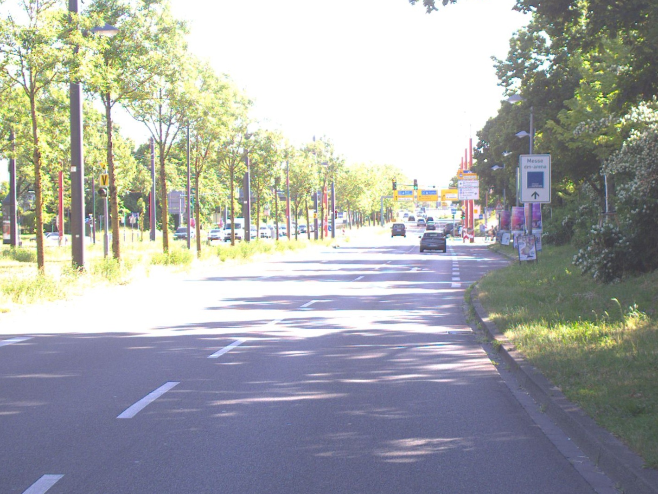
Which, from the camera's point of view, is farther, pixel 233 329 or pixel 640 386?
pixel 233 329

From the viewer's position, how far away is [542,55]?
184ft

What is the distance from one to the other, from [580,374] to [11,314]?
12.6m

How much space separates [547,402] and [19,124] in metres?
60.5

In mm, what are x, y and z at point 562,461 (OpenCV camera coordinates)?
(1551, 1413, 10564)

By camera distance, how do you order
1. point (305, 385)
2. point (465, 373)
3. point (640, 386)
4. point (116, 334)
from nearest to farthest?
point (640, 386) < point (305, 385) < point (465, 373) < point (116, 334)

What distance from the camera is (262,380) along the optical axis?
53.0ft

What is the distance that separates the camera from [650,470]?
9301 mm

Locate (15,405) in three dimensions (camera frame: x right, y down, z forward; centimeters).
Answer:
(-269, 135, 1365)

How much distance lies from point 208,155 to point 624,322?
40888mm

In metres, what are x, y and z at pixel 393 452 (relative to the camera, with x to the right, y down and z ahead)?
(0.45, 1.41, 10.97)

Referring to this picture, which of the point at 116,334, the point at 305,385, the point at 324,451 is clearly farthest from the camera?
the point at 116,334

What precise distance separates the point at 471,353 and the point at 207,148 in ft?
143

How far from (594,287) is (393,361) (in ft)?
46.2

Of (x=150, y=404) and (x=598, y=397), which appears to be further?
(x=150, y=404)

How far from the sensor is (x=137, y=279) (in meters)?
38.8

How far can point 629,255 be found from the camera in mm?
32759

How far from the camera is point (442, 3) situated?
2603cm

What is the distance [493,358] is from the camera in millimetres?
18882

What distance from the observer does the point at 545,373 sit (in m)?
15.4

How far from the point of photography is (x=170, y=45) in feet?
140

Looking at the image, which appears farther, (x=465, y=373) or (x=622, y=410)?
(x=465, y=373)

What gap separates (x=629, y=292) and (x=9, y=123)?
1903 inches
